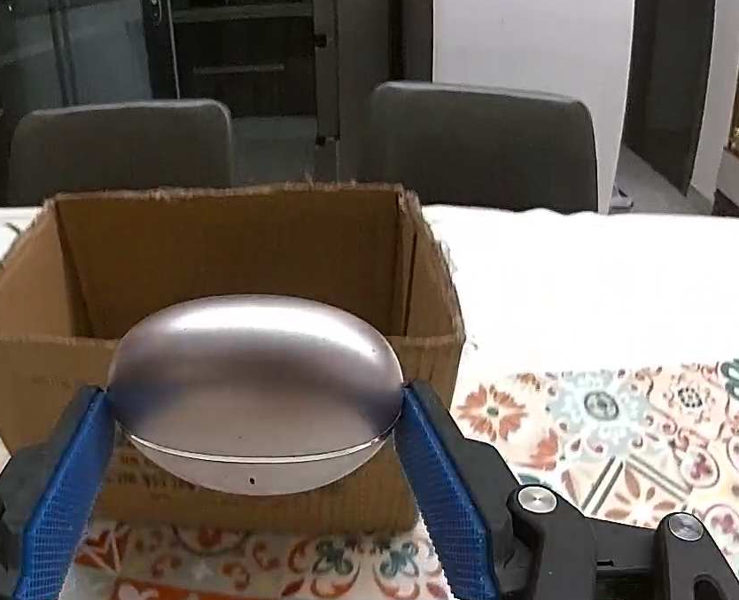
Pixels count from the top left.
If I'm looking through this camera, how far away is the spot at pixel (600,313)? 0.489 m
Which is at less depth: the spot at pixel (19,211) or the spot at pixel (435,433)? The spot at pixel (435,433)
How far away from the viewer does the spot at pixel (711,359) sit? 0.431 m
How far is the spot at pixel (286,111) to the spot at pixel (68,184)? 2.715 m
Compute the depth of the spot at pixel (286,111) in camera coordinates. 3.207 m
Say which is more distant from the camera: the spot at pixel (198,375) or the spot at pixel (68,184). The spot at pixel (68,184)
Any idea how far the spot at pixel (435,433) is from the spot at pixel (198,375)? 0.047 m
